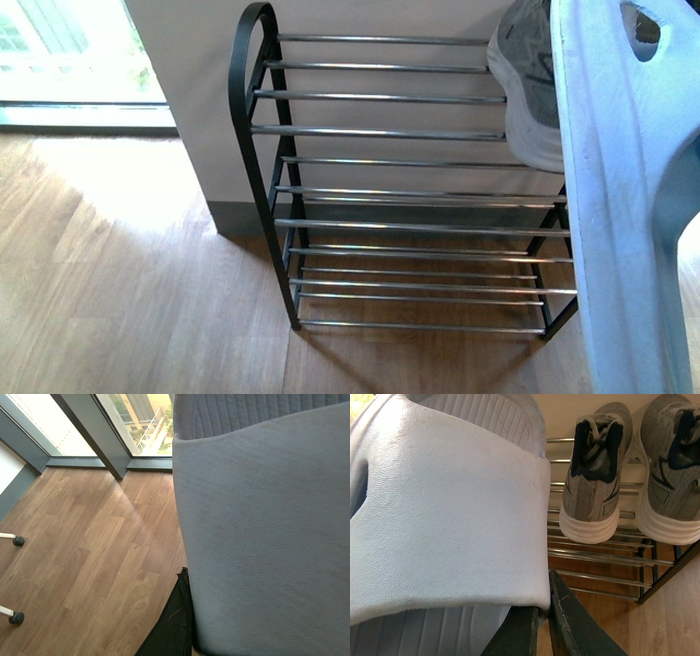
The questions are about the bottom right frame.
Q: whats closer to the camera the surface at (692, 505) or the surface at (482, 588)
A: the surface at (482, 588)
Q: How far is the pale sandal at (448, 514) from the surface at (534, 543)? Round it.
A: 3 centimetres
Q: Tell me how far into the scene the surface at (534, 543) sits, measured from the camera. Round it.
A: 8 centimetres
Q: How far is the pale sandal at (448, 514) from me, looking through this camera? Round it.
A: 7 centimetres
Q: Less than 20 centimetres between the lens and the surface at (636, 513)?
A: no
